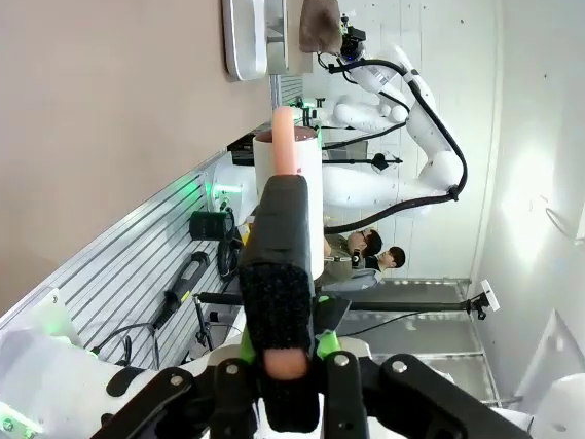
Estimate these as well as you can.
(1) Of the table at x=84, y=116 and the thin pink stick at x=282, y=137, is the latter farther from the camera?
Solution: No
(2) Estimate the camera's range to the surface at x=189, y=152.
Solution: Approximately 61.8 centimetres
(3) How much farther from the viewer is the surface at x=200, y=247 than the surface at x=210, y=28?
Solution: Approximately 37.4 centimetres
(4) The surface at x=392, y=57 and the surface at x=411, y=24: which of them is farther from the lens?
Solution: The surface at x=411, y=24
(5) Checking: how far is the surface at x=59, y=109 from my camera right now?
Solution: Approximately 30.2 centimetres
(6) Tell me how far into the scene the surface at x=372, y=8 sits, measured from the camera.
Solution: Approximately 359.5 centimetres
